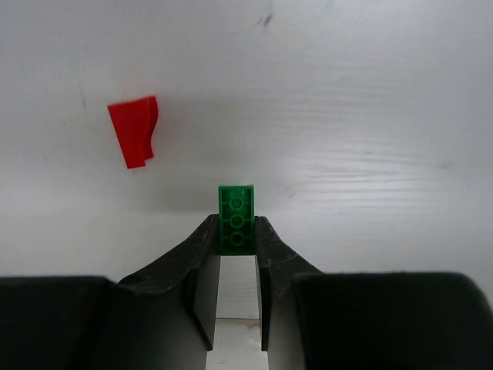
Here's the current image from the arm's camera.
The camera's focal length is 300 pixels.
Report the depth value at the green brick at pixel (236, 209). About 13.3 centimeters.
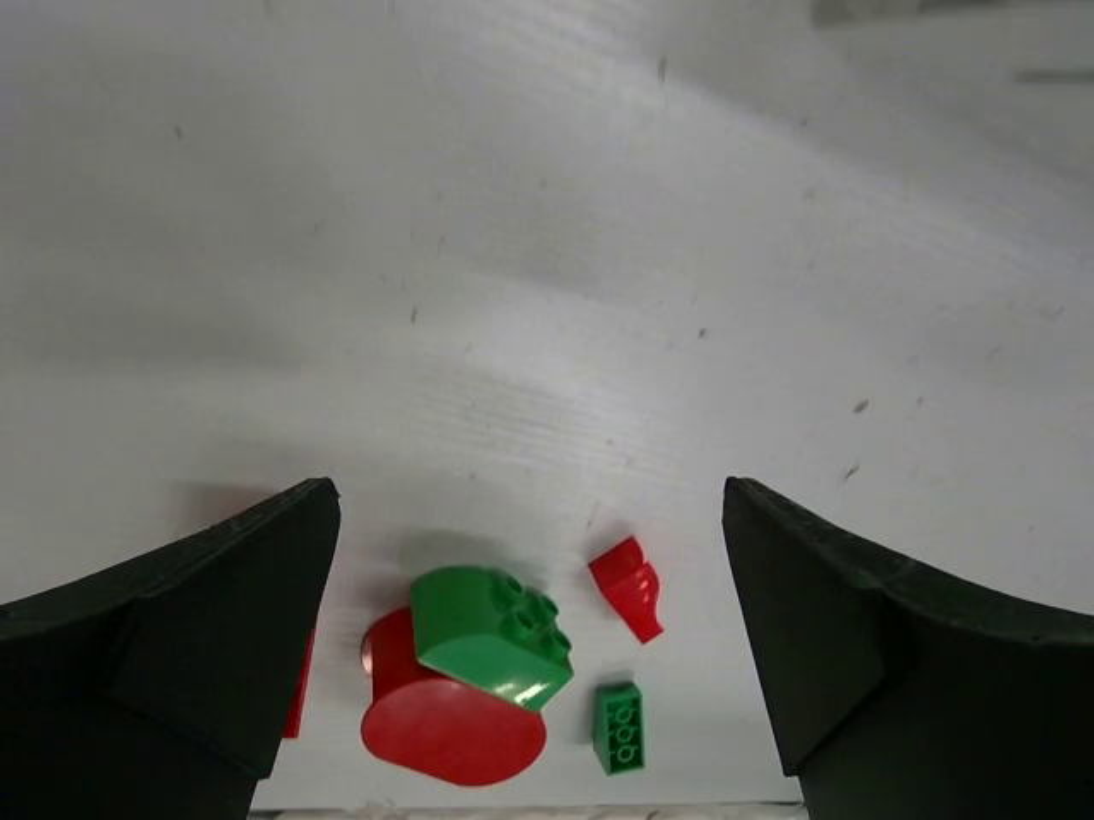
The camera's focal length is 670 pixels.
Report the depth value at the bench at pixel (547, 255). About 17.7 centimeters.
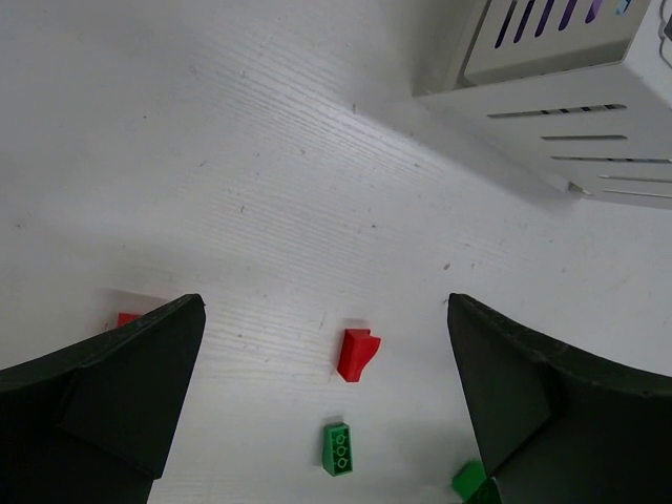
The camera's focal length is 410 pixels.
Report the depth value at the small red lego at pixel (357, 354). About 26.8 centimeters.
